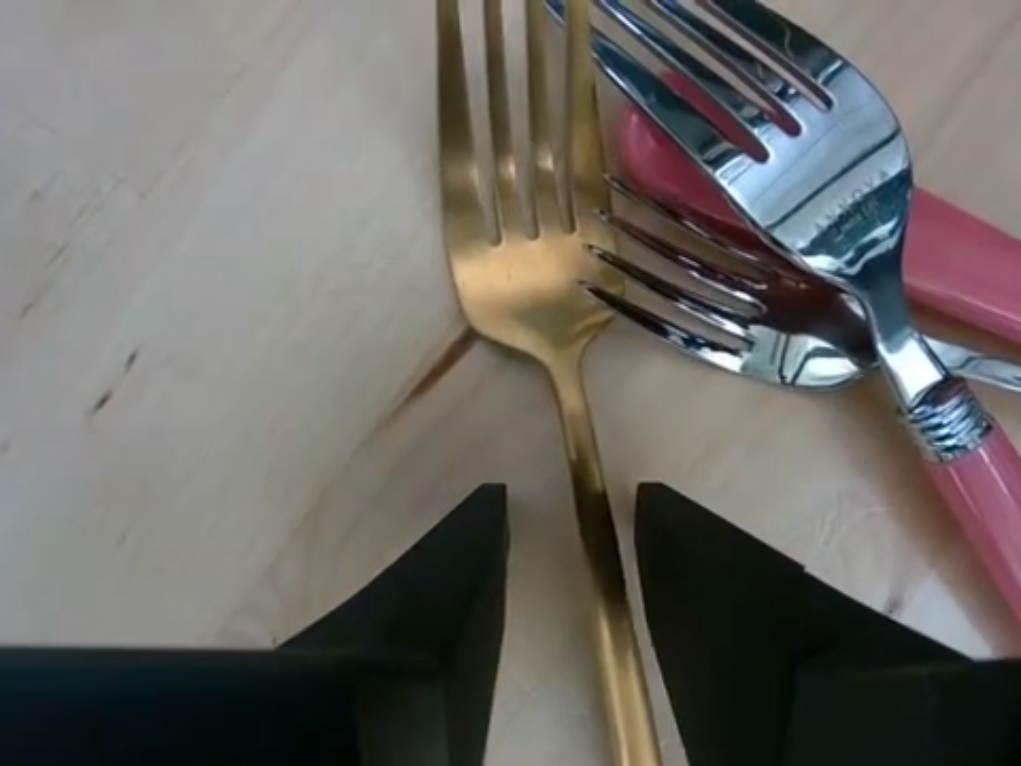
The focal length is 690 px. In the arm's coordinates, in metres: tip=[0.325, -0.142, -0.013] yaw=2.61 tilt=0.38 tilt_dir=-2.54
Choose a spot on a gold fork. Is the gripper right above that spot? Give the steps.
Gold fork: at (571, 401)
Going straight down, the gripper lands at: (567, 510)
Offset right in the picture ≈ -0.001 m
Offset up in the picture ≈ 0.017 m
Picture right, in the arm's axes = (cos(yaw), sin(yaw)) = (cos(2.61), sin(2.61)) = (-0.862, 0.507)
Picture up, in the arm's axes = (-sin(yaw), cos(yaw)) = (-0.507, -0.862)
Move = offset right × picture right + offset up × picture up = -0.001 × (-0.862, 0.507) + 0.017 × (-0.507, -0.862) = (-0.008, -0.015) m
Target = tip + move = (0.325, -0.142) + (-0.008, -0.015) = (0.317, -0.157) m
Length of the move = √((-0.008)² + (-0.015)²) = 0.017 m
Lined up (within 0.02 m)? 0.017 < 0.02, so yes
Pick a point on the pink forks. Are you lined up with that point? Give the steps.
Pink forks: at (896, 324)
Going straight down, the gripper lands at: (567, 510)
Offset right in the picture ≈ 0.042 m
Offset up in the picture ≈ 0.028 m
Picture right, in the arm's axes = (cos(yaw), sin(yaw)) = (cos(2.61), sin(2.61)) = (-0.862, 0.507)
Picture up, in the arm's axes = (-sin(yaw), cos(yaw)) = (-0.507, -0.862)
Move = offset right × picture right + offset up × picture up = 0.042 × (-0.862, 0.507) + 0.028 × (-0.507, -0.862) = (-0.050, -0.003) m
Target = tip + move = (0.325, -0.142) + (-0.050, -0.003) = (0.275, -0.145) m
Length of the move = √((-0.050)² + (-0.003)²) = 0.050 m
Lined up (within 0.02 m)? 0.050 ≥ 0.02, so no
